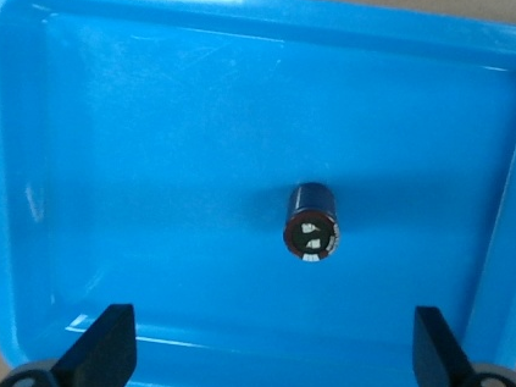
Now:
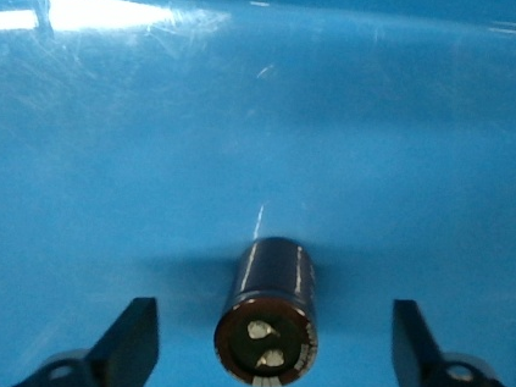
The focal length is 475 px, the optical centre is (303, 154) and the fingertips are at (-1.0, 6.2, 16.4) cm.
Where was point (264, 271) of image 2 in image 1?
[308, 198]
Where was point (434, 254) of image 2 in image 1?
[409, 188]
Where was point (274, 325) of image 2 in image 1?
[316, 225]
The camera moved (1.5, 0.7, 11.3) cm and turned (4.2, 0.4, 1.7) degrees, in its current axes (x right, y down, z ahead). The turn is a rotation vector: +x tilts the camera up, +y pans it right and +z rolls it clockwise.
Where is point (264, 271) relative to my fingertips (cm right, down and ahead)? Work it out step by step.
In image 1: (308, 198)
Lens distortion: small
Corrected for the turn = (308, 198) rotated by (-4.2, -0.4, -1.7) degrees = (307, 233)
Shift in x = 307 - 264 = 43 px
Pixels from centre = 307 - 303 = 4 px
Depth = (focal length * move right - pixels from centre * move ahead) / shift = (475 * 1.5 - 4 * 11.3) / 43 = (712.5 - 45.2) / 43 = 667.3 / 43 = 15.5 cm
Right of the camera = (x - centre x) * depth / focal length = (264 - 303) * 15.5 / 475 = -1.3 cm
Down from the camera = (y - centre y) * depth / focal length = (271 - 154) * 15.5 / 475 = 3.8 cm
Offset = (right, down, depth) - fingertips = (-1.3, 3.8, 15.5) - (-1.0, 6.2, 16.4) = (-0.3, -2.4, -0.9) cm
Between the fingers? no
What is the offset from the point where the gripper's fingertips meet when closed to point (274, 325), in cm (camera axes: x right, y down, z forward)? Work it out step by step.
In image 1: (316, 225)
Lens distortion: small
Corrected for the turn = (316, 225) rotated by (-4.2, -0.4, -1.7) degrees = (315, 261)
Shift in y = 261 - 325 = -64 px
Pixels from centre = 261 - 154 = 107 px
Depth = (focal length * move down - pixels from centre * move ahead) / shift = (475 * 0.7 - 107 * 11.3) / (-64) = (332.5 - 1209.1) / (-64) = -876.6 / (-64) = 13.7 cm
Right of the camera = (x - centre x) * depth / focal length = (274 - 303) * 13.7 / 475 = -0.8 cm
Down from the camera = (y - centre y) * depth / focal length = (325 - 154) * 13.7 / 475 = 4.9 cm
Offset = (right, down, depth) - fingertips = (-0.8, 4.9, 13.7) - (-1.0, 6.2, 16.4) = (0.2, -1.3, -2.7) cm
Between the fingers? maybe
